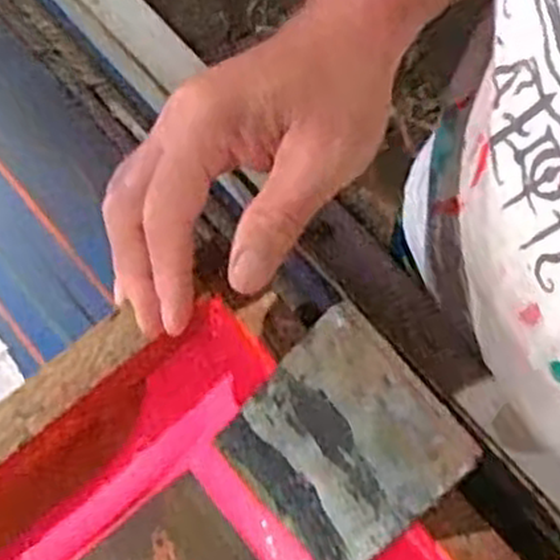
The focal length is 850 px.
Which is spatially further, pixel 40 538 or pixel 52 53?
pixel 52 53

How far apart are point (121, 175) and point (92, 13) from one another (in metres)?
0.159

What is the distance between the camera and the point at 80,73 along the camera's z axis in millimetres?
549

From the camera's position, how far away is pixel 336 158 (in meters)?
0.336

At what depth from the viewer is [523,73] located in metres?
0.319

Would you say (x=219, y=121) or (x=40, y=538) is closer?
(x=219, y=121)

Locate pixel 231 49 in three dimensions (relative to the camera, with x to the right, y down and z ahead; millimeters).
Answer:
(-92, -431, 1563)

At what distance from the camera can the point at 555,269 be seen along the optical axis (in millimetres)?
331

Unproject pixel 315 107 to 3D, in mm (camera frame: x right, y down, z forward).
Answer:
(14, -68, 334)

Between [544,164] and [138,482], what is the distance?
0.239 m

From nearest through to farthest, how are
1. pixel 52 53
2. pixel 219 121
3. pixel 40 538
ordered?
pixel 219 121, pixel 40 538, pixel 52 53

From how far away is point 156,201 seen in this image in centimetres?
34.2

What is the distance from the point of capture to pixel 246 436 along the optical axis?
393 millimetres

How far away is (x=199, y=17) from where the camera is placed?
1.507m

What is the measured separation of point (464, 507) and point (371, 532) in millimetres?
42

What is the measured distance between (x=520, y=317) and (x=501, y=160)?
0.068 m

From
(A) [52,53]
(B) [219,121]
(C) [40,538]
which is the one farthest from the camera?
(A) [52,53]

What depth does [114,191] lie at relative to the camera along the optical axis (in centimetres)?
36.5

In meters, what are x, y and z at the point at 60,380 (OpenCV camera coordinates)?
(-0.101, 0.046, 0.394)

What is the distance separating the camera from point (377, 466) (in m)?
0.364

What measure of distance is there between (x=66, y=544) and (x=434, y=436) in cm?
18.2

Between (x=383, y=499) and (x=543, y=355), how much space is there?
0.090 metres
